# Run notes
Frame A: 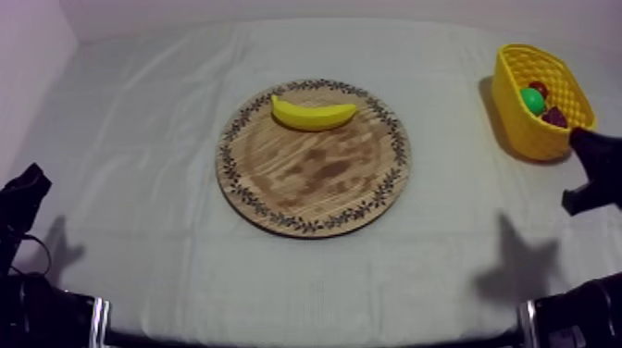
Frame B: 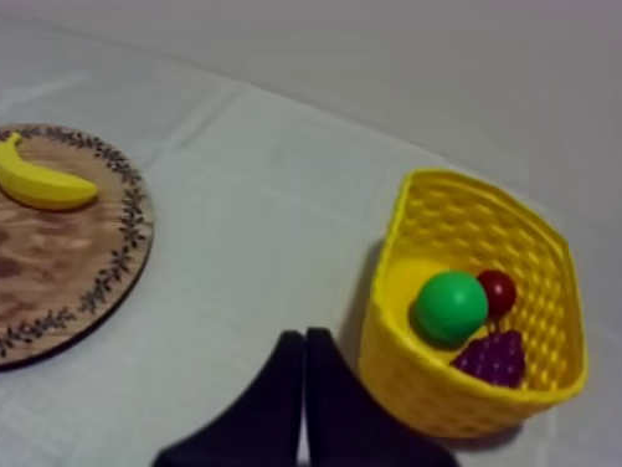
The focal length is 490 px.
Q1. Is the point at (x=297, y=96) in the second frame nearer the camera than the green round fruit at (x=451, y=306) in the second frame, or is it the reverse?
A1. the green round fruit at (x=451, y=306) in the second frame

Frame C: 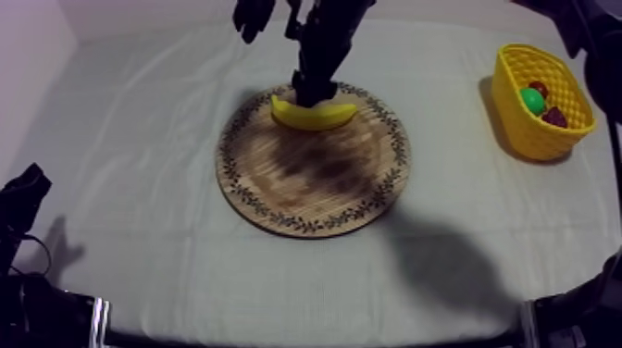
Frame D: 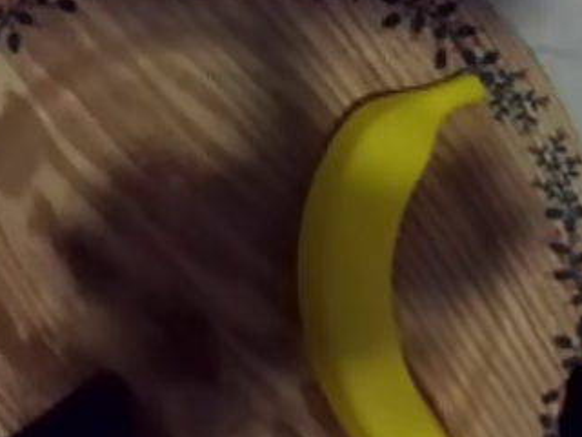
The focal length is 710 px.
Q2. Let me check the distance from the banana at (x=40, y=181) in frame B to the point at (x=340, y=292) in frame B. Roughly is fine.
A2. 0.29 meters

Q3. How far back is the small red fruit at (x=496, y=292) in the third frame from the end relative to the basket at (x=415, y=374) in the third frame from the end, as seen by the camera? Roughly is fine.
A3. 0.14 meters

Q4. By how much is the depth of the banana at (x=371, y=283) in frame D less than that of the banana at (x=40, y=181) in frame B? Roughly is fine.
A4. 0.16 meters

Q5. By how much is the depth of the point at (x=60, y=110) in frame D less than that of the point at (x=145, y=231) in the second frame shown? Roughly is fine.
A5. 0.17 meters

